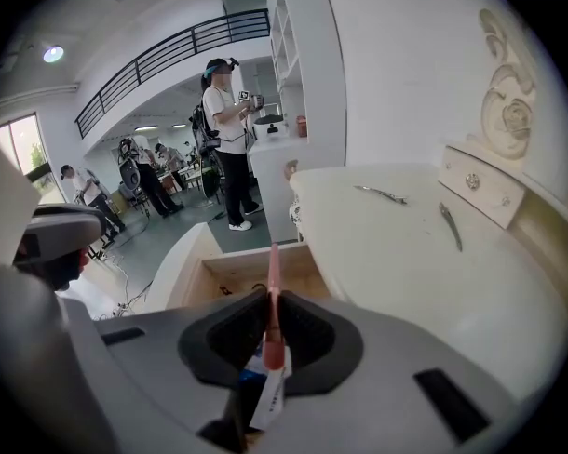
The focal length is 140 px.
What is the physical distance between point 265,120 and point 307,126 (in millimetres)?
1543

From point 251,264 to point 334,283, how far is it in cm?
15.0

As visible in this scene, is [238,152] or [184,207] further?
[184,207]

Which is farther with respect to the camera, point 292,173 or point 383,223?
point 292,173

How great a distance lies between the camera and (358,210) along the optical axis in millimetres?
164

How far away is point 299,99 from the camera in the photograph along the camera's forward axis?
104.9 centimetres

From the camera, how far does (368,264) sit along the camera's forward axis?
107 millimetres

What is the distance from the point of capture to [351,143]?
70.8 cm

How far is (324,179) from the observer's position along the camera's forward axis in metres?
0.252

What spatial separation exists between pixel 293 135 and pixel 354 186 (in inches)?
53.38

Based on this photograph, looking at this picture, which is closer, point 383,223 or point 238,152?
point 383,223

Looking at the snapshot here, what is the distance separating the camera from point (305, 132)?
3.454 ft

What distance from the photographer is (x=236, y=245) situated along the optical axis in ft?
4.193

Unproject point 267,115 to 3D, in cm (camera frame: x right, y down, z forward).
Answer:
(-23.1, -165.2, 174.7)

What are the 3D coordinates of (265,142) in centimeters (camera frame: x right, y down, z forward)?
(-14.6, -69.2, 104.1)

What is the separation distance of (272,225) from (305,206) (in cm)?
91.5

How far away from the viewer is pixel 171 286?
0.474 feet

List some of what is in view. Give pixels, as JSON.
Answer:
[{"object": "thin pink stick", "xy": [273, 292]}]
